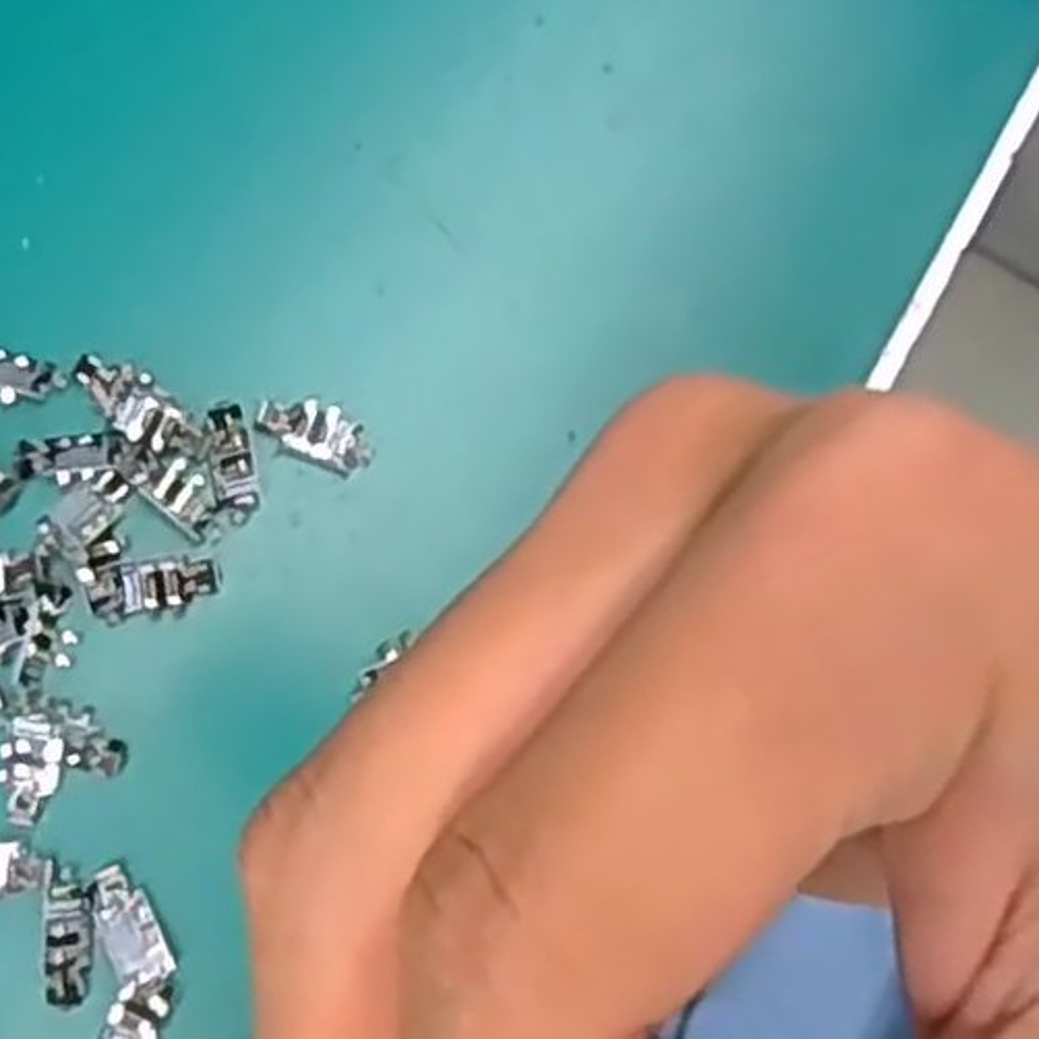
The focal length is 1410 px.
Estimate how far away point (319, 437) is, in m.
0.312
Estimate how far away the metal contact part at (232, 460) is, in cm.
31.2
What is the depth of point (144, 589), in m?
0.302
